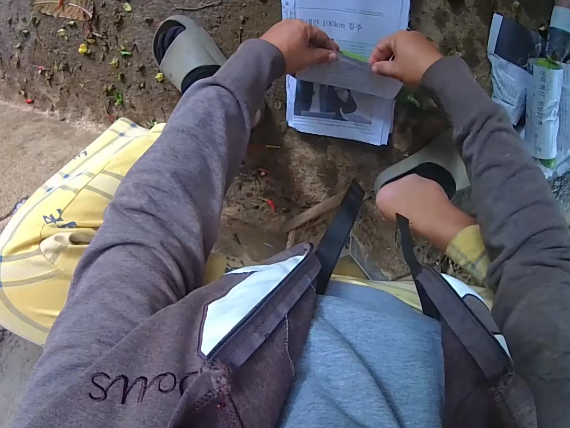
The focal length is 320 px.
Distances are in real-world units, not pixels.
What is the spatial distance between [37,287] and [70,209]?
0.284ft

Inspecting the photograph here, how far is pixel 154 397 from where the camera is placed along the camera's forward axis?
0.452 ft

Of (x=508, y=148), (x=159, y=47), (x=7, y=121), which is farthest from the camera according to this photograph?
(x=7, y=121)

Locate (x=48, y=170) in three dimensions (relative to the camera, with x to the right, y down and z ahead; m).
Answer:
(-0.441, -0.085, 0.477)

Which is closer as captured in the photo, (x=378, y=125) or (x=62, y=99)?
(x=378, y=125)

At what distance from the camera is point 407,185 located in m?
0.475

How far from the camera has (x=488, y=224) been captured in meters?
0.287

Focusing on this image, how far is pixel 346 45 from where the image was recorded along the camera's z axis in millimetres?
441

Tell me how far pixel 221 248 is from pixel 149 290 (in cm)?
56.5

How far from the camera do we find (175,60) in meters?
0.455

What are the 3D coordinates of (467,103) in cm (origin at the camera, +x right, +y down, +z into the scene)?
(18.9, -11.3, 27.8)

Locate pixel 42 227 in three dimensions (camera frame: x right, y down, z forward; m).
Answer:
(-0.228, 0.012, 0.239)

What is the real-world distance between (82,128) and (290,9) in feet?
1.719

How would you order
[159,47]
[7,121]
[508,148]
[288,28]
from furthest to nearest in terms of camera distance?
1. [7,121]
2. [159,47]
3. [288,28]
4. [508,148]

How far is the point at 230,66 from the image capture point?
319 millimetres

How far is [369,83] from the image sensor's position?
1.406ft

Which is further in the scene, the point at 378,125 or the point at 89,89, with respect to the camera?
the point at 89,89

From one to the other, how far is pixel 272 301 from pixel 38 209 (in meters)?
0.262

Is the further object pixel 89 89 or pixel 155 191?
pixel 89 89

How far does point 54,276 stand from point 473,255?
490 millimetres

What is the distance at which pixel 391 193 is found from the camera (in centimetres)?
48.6

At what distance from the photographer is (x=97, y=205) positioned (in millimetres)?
285

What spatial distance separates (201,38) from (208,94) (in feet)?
0.724
